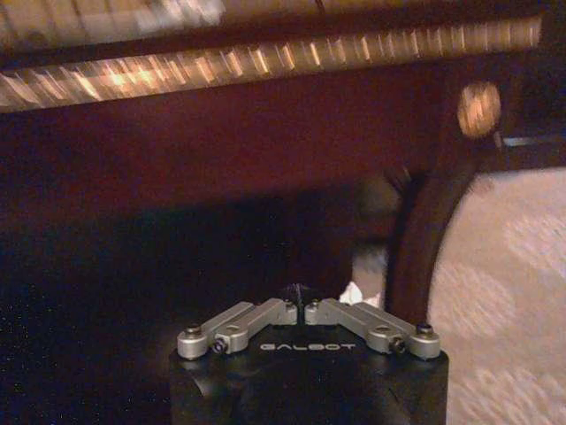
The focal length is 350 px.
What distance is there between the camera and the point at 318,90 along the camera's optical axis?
29.8 centimetres

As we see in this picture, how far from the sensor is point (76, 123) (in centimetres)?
27.5

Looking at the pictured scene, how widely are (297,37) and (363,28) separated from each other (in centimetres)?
5.5

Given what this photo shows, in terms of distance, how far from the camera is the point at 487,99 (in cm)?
32.2

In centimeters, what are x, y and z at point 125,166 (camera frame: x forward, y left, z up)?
(30.2, 13.5, 4.2)

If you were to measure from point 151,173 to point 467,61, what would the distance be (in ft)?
0.978

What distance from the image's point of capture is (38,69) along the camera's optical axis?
0.830ft

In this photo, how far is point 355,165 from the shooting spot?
339 millimetres

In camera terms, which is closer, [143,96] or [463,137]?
[143,96]

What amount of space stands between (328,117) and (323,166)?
0.048 metres

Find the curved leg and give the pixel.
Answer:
(424, 230)

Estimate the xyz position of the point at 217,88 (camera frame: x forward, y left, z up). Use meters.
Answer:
(0.281, 0.051, 0.103)

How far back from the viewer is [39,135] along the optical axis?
0.275m

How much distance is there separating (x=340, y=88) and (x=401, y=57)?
0.057m

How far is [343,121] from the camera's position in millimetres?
316

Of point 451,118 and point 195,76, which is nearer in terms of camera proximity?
point 195,76

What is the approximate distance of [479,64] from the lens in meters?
0.307
